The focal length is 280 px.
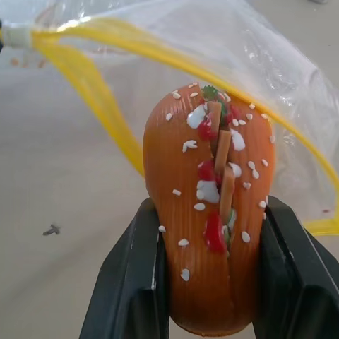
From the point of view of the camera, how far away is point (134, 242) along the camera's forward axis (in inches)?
2.49

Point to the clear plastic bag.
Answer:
[253, 64]

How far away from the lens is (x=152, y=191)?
7.2 centimetres

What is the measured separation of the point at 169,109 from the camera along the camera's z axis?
0.075 m

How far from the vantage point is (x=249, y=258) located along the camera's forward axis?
6.2 centimetres

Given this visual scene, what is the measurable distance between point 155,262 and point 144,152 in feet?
0.103

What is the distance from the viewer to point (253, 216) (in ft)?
0.211

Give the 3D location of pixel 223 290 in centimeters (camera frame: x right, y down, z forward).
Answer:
(1.2, 2.7, 6.0)

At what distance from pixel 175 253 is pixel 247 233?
17mm

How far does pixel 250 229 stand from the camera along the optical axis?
2.49 inches

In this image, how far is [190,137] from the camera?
6.8cm

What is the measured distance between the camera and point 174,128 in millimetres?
71

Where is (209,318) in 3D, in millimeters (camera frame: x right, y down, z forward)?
(9, 33, 61)

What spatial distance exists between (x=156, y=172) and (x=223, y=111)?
2.4cm
